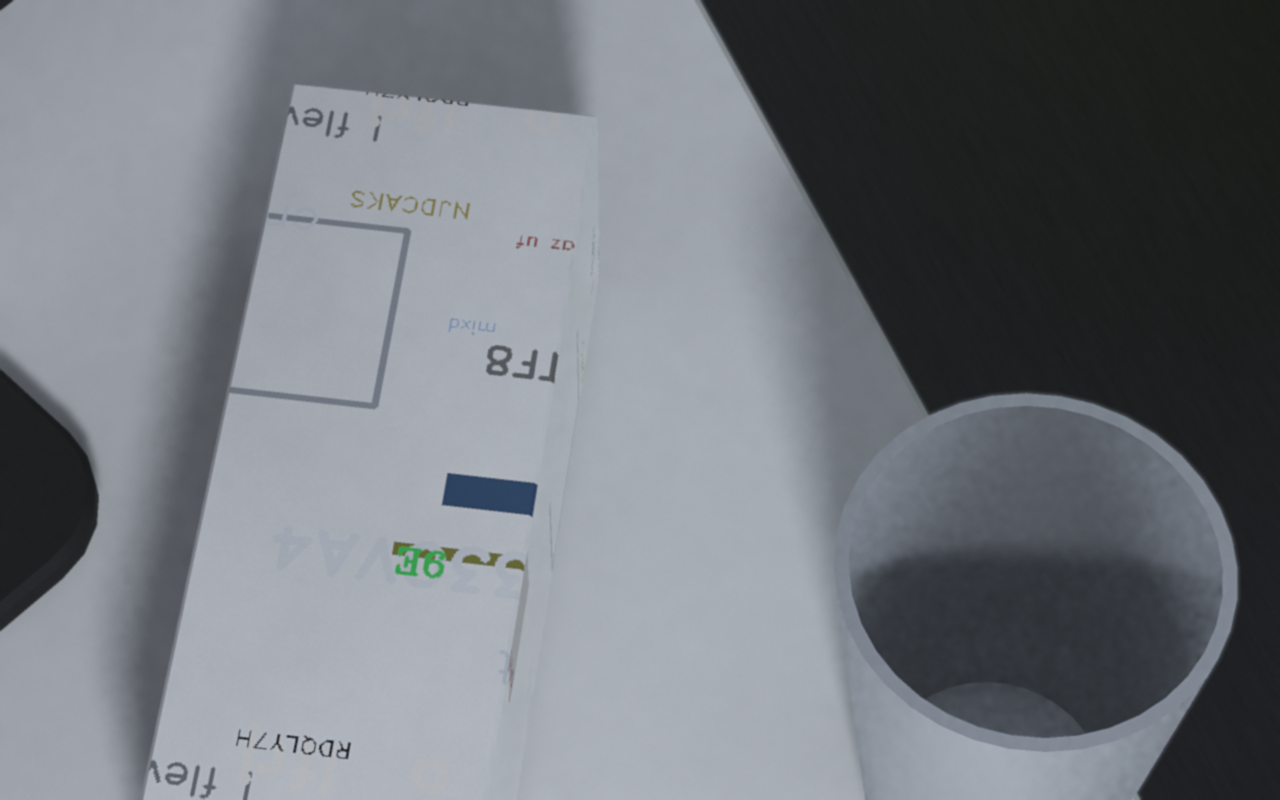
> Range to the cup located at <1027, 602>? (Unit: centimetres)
83.1 centimetres
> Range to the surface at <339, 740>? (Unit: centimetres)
77.8 centimetres
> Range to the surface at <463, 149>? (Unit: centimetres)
85.3 centimetres
